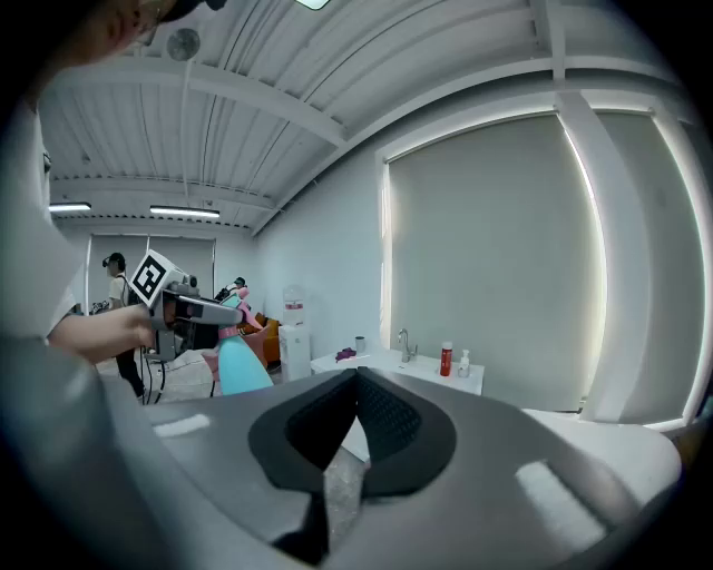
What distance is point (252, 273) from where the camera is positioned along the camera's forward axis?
12.997 feet

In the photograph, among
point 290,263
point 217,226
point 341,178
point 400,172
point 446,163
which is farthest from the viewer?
point 217,226

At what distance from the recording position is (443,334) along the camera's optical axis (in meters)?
1.094

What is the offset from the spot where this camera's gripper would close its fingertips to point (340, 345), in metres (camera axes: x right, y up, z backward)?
(-0.164, -0.562, -1.524)

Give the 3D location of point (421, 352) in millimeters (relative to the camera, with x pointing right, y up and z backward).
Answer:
(496, -525, -1204)

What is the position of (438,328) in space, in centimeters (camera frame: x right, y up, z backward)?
(58.2, -32.0, -112.4)

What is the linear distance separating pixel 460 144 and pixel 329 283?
171.7cm

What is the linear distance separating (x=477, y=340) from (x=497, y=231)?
27.93 inches

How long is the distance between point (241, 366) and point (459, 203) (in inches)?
54.09

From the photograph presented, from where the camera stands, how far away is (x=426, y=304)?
46.93 inches

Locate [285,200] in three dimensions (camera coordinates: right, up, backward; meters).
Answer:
(-1.116, 1.304, -2.357)

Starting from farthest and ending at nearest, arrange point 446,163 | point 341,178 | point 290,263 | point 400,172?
point 290,263 → point 341,178 → point 400,172 → point 446,163

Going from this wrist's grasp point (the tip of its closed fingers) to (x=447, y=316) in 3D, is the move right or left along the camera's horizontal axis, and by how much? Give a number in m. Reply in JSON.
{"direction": "right", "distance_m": 0.633}

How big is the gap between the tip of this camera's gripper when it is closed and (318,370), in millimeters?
1070

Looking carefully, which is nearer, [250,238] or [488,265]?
[488,265]

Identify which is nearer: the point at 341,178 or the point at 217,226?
the point at 341,178

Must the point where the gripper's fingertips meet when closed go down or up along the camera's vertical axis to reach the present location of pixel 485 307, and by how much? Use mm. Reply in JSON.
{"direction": "down", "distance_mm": 95}

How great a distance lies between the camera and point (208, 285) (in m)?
3.276

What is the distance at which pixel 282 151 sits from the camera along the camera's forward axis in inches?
61.11

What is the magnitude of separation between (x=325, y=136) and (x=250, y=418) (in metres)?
1.845

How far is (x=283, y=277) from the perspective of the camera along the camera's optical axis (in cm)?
261.5

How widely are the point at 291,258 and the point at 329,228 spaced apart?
96.3 cm

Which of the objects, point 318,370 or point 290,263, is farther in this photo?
point 290,263

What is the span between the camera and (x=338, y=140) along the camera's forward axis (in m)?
1.291

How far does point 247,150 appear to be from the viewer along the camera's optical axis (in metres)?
1.431

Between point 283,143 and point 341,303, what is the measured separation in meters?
1.845

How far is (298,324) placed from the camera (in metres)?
1.824
